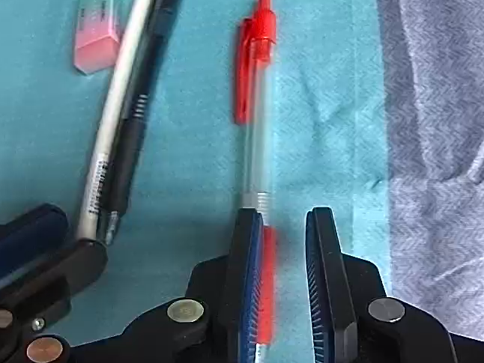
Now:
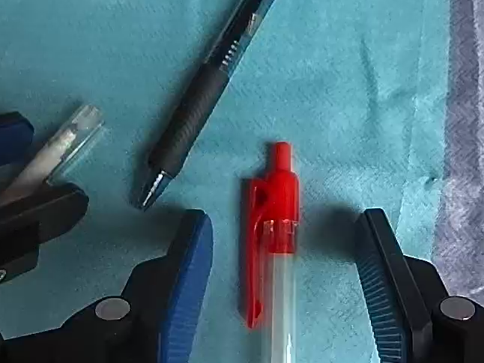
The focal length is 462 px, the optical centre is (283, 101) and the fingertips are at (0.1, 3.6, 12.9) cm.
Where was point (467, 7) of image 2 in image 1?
[395, 12]
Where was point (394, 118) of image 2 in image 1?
[337, 134]
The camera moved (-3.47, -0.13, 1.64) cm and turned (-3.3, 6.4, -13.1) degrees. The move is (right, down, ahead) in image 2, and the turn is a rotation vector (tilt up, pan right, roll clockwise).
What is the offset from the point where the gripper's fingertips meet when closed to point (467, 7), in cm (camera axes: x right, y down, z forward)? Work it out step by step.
In image 1: (395, 12)
Lens distortion: too large to triangulate
Depth ≈ 15.3 cm
Right of the camera ≈ 6.6 cm
Down from the camera ≈ -3.4 cm
Offset = (right, down, depth) − fingertips = (6.6, -3.4, 15.3) − (0.1, 3.6, 12.9) = (6.5, -7.0, 2.4) cm
Between the fingers? no
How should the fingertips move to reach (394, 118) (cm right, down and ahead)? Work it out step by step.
In image 1: (337, 134)
Lens distortion: small
Without the rotation = (337, 134) rotated by (3.3, -6.4, 13.1) degrees = (280, 113)
Disparity in x = 280 − 394 = -114 px
Pixels from centre = 280 − 283 = -3 px
Depth = (focal length × move right − pixels from centre × move ahead) ÷ disparity = (462 × (-3.47) − (-3) × 1.64) ÷ (-114) = (-1603.14 − (-4.92)) ÷ (-114) = -1598.22 ÷ (-114) = 14.0 cm
Right of the camera = (x − centre x) × depth ÷ focal length = (394 − 283) × 14.0 ÷ 462 = 3.4 cm
Down from the camera = (y − centre y) × depth ÷ focal length = (118 − 101) × 14.0 ÷ 462 = 0.5 cm
Offset = (right, down, depth) − fingertips = (3.4, 0.5, 14.0) − (0.1, 3.6, 12.9) = (3.3, -3.1, 1.1) cm
Between the fingers? no
